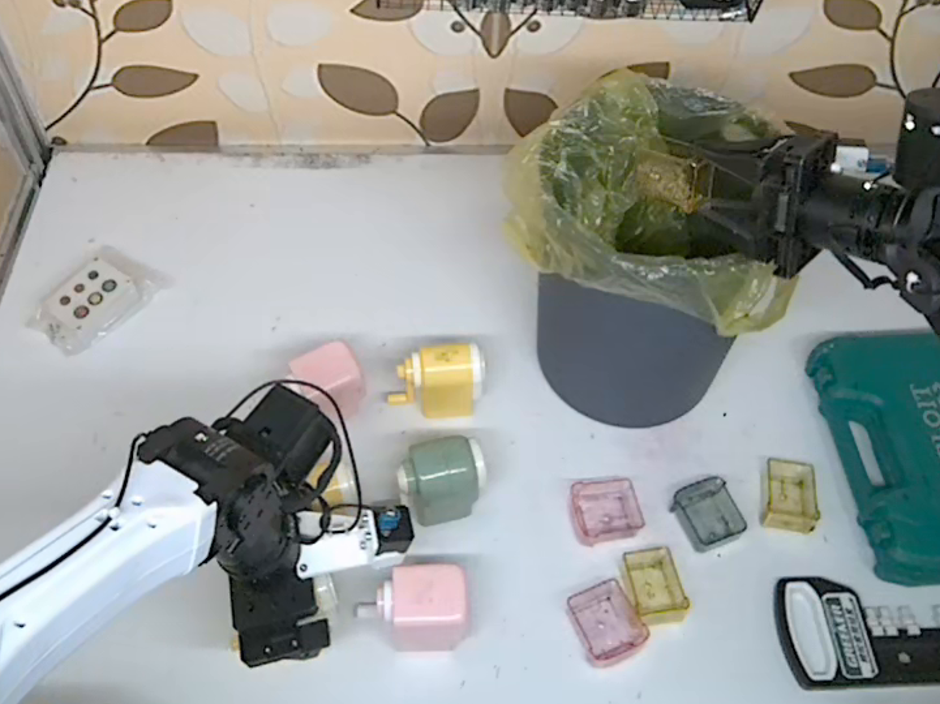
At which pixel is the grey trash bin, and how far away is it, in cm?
(612, 361), 100.9 cm
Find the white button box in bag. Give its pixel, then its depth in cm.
(99, 290), 105.1 cm
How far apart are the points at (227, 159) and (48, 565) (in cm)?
77.7
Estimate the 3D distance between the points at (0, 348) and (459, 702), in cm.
62.3
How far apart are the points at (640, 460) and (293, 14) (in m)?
0.621
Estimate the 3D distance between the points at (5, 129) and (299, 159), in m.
0.368
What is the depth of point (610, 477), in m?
0.953
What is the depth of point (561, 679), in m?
0.837
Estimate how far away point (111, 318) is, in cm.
105.7
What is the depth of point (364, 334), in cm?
105.6
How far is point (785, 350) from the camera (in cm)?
103.6
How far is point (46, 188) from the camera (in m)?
1.214
